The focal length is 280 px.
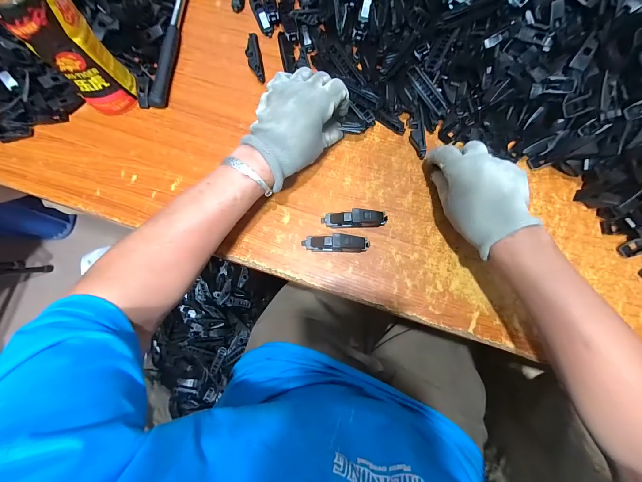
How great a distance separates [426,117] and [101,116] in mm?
464

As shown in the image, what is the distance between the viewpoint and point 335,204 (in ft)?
1.206

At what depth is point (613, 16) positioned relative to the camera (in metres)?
0.302

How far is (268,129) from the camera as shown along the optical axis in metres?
0.295

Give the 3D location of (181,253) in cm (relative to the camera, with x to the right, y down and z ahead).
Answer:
(-13.0, 1.2, 26.1)

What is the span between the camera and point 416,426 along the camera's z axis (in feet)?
1.112

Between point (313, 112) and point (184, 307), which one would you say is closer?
point (313, 112)

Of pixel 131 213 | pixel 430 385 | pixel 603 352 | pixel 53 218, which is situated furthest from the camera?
pixel 53 218

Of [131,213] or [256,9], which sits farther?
[256,9]

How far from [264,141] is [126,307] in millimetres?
200

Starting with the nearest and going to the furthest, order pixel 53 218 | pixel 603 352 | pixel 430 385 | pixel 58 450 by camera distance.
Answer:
pixel 58 450
pixel 603 352
pixel 430 385
pixel 53 218

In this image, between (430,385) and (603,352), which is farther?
(430,385)

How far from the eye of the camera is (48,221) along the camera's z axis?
36.09 inches

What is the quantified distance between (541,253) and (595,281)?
0.153 m

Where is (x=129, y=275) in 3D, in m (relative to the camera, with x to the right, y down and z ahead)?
(-0.164, 0.029, 0.238)

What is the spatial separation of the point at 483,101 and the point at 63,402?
0.500 m

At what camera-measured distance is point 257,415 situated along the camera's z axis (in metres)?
0.247

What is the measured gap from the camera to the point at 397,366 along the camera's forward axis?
1.460 ft

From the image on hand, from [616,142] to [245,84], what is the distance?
0.480m

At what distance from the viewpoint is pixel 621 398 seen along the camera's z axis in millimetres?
220

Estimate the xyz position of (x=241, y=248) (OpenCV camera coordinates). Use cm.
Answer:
(-10.0, 1.0, 35.3)

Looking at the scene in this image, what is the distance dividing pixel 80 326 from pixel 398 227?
0.328 metres

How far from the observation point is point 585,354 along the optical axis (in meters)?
0.236
